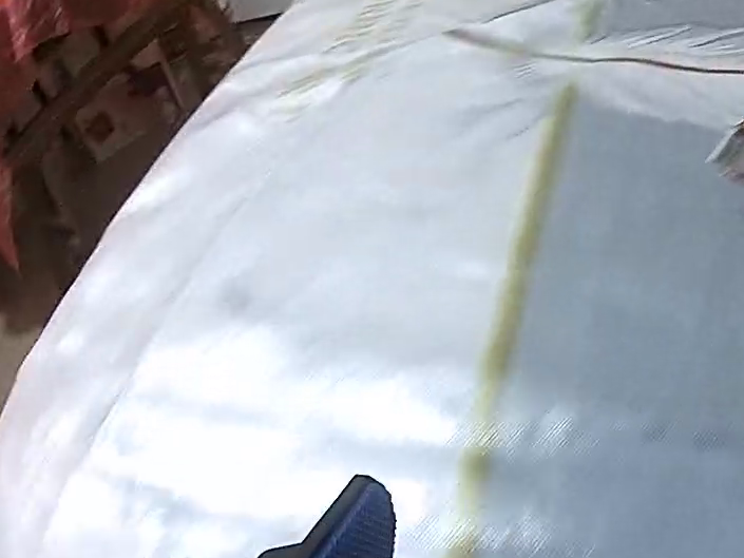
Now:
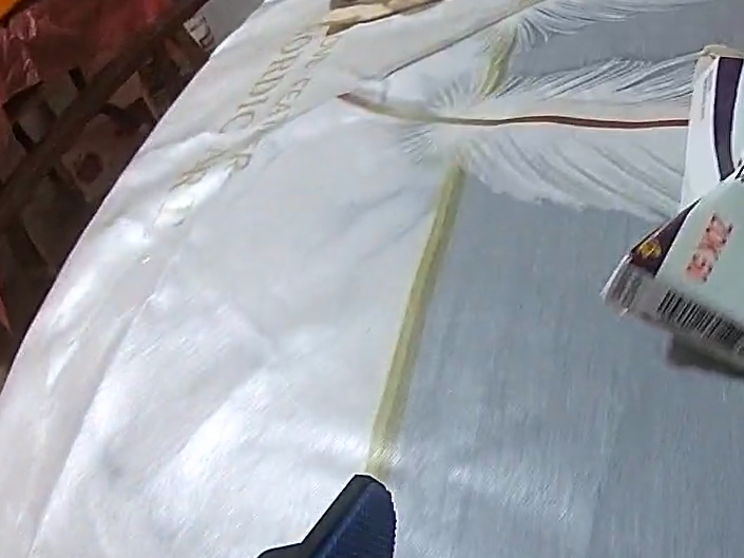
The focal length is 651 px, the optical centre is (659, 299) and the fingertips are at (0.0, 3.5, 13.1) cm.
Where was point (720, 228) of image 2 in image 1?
out of view
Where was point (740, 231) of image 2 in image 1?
out of view
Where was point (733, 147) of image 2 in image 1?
out of view
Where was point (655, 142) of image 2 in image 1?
[728, 84]
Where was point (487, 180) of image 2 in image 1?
[595, 98]
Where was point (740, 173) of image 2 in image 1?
out of view
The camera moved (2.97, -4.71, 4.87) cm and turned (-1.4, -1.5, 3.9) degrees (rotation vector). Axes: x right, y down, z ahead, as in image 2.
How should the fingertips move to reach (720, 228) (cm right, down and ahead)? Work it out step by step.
Same point in image 1: out of view, so can't triangulate
Depth ≈ 13.9 cm
Right of the camera = (x - centre x) · depth / focal length = (720 - 659) · 13.9 / 651 = 1.3 cm
Down from the camera = (y - centre y) · depth / focal length = (228 - 299) · 13.9 / 651 = -1.5 cm
From the fingertips = (right, down, depth) - fingertips = (1.3, -1.5, 13.9) - (0.0, 3.5, 13.1) = (1.3, -5.0, 0.8) cm
If I closed now, would that point be between the fingertips? no
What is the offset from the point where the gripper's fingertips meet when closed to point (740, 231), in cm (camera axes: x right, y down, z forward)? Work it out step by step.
Same point in image 1: out of view, so can't triangulate
Depth ≈ 14.0 cm
Right of the camera = (x - centre x) · depth / focal length = (740 - 659) · 14.0 / 651 = 1.7 cm
Down from the camera = (y - centre y) · depth / focal length = (231 - 299) · 14.0 / 651 = -1.5 cm
From the fingertips = (right, down, depth) - fingertips = (1.7, -1.5, 14.0) - (0.0, 3.5, 13.1) = (1.7, -5.0, 0.9) cm
If I closed now, would that point be between the fingertips? no
